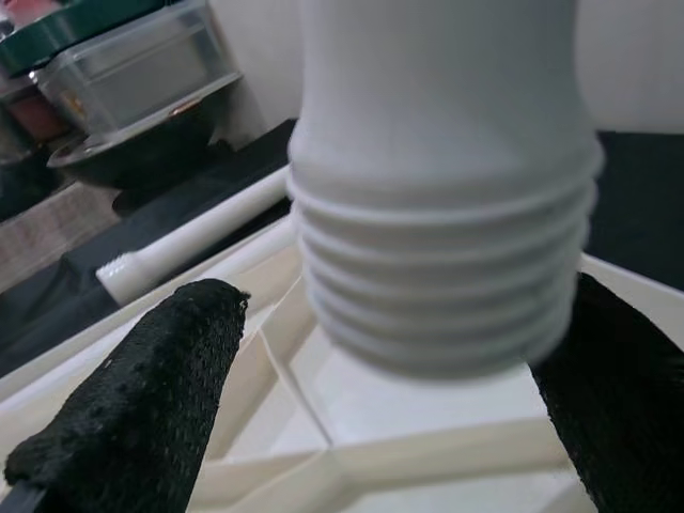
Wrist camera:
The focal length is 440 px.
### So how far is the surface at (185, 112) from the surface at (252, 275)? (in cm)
approximately 52.8 centimeters

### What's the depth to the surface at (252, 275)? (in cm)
approximately 32.8 centimeters

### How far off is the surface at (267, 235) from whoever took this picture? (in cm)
approximately 34.7 centimeters

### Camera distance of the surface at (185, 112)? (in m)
approximately 0.741 meters

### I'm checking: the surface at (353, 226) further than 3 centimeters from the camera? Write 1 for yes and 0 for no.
1

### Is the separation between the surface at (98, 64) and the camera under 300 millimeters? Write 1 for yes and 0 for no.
0

